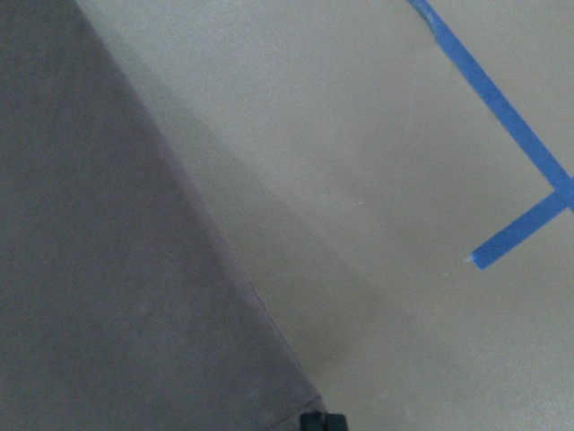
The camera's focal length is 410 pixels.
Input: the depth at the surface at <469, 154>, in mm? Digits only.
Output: 210
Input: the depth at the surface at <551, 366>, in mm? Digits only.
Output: 196
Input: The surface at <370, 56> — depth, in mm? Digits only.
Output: 219
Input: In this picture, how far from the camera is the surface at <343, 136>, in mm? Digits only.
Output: 214
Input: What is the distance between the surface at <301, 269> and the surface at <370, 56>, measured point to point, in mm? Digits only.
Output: 118
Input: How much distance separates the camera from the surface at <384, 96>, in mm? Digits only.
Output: 216
